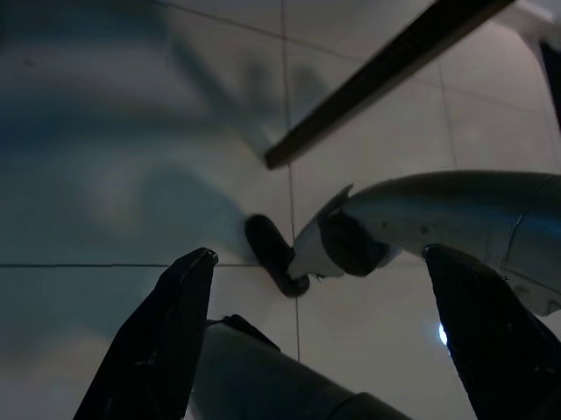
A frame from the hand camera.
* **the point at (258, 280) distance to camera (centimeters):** 72
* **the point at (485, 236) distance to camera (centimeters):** 26
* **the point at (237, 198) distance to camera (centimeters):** 75
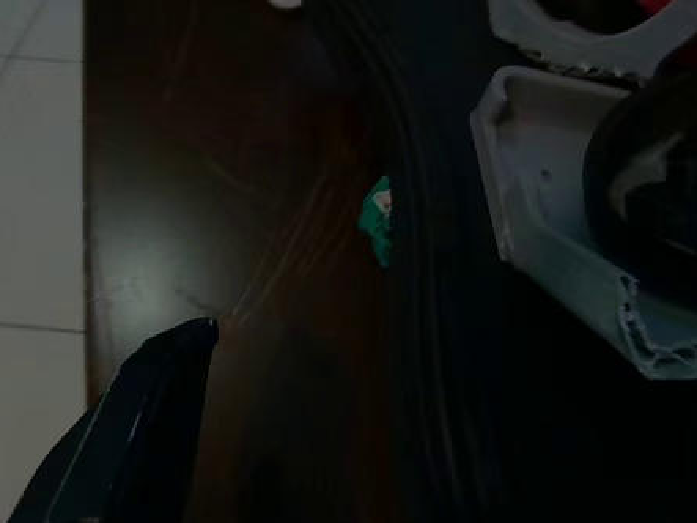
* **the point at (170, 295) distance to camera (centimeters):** 16
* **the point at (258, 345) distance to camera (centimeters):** 15
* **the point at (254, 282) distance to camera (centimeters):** 16
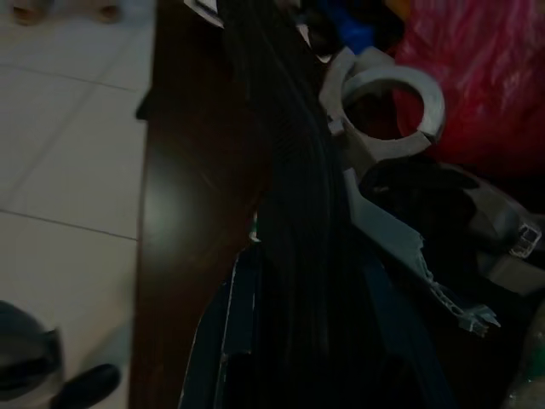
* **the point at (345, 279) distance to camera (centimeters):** 8
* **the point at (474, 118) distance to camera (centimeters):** 16
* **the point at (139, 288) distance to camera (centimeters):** 18
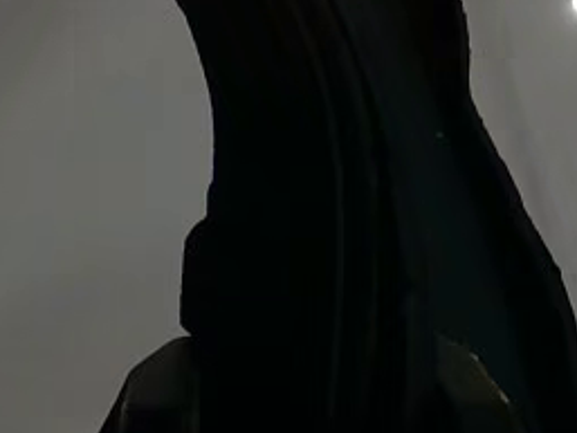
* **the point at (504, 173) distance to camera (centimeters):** 15
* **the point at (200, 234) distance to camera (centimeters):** 11
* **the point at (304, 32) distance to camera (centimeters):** 11
